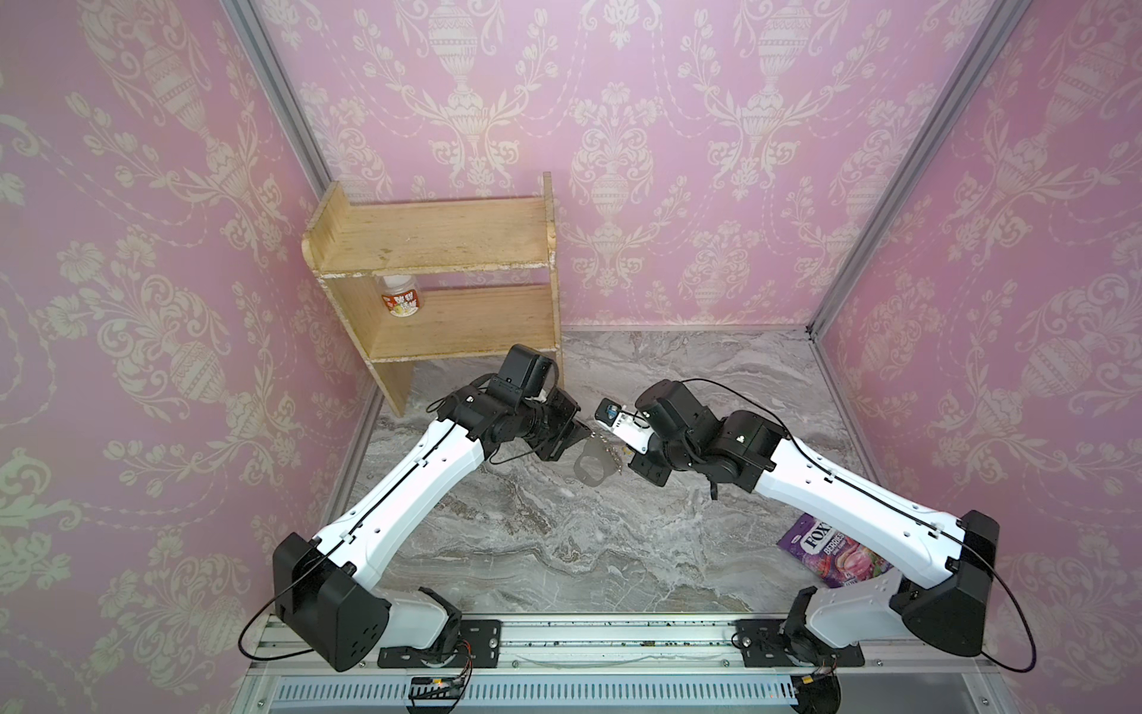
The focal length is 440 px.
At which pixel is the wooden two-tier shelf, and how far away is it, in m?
(449, 279), 1.157 m
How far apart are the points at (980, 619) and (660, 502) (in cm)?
55.7
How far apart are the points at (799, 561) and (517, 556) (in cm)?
53.3
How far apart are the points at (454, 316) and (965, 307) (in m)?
0.991
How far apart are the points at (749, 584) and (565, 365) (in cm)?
63.5
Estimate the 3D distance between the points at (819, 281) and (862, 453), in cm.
44.7
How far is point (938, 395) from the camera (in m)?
0.842
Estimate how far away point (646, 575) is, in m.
0.821
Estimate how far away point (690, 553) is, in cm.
84.4
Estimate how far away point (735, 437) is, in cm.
50.2
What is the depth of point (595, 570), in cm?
82.6
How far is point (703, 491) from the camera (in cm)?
92.8
